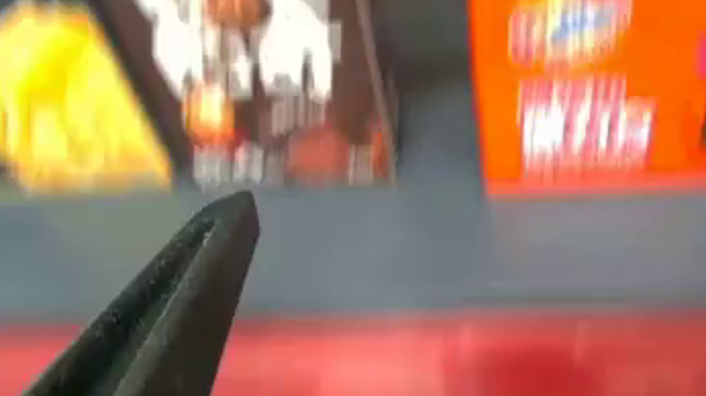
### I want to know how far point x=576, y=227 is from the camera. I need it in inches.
9 in

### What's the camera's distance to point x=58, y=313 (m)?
0.26 m

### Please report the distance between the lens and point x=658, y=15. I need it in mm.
189 mm

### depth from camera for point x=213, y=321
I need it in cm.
11 cm

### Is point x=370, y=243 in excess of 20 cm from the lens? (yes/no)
Yes

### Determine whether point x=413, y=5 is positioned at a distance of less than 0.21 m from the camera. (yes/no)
No

